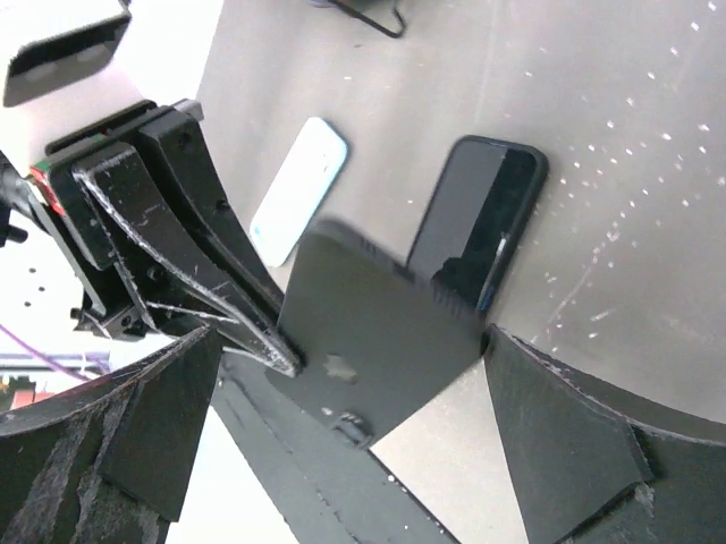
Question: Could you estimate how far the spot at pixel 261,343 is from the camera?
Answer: approximately 8.1 inches

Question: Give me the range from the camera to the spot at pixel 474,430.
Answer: approximately 11.3 inches

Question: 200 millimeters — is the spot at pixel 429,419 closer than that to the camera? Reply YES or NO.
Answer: NO

